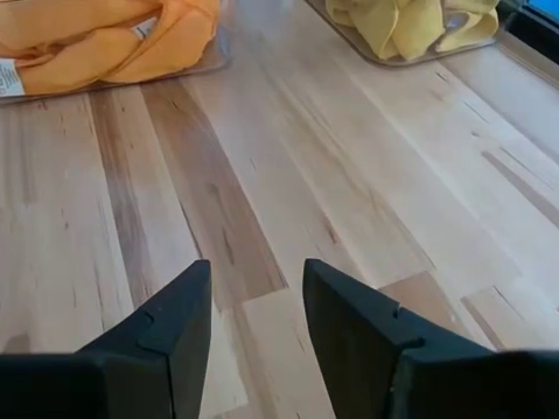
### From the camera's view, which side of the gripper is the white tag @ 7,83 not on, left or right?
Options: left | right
right

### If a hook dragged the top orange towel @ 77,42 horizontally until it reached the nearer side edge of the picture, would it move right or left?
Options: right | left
left

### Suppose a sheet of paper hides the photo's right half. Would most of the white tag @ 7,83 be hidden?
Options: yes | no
no

